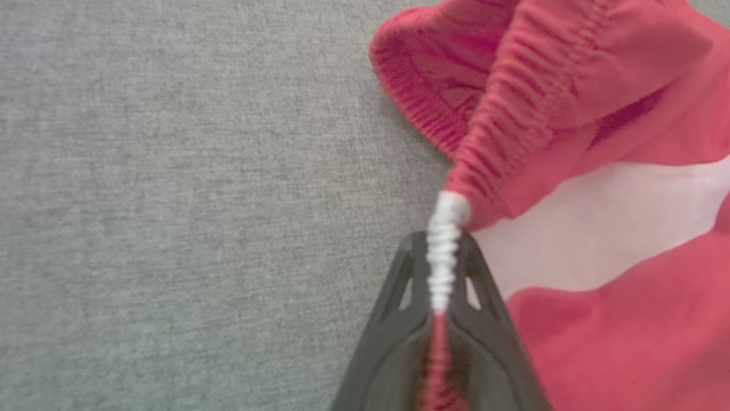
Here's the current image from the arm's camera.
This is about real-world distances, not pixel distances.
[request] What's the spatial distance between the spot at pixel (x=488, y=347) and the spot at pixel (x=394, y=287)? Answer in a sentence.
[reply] It comes to 2.1 cm.
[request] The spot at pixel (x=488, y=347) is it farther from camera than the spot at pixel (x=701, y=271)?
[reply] no
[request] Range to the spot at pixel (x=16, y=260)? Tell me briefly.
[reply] Roughly 11.5 cm from the viewpoint.
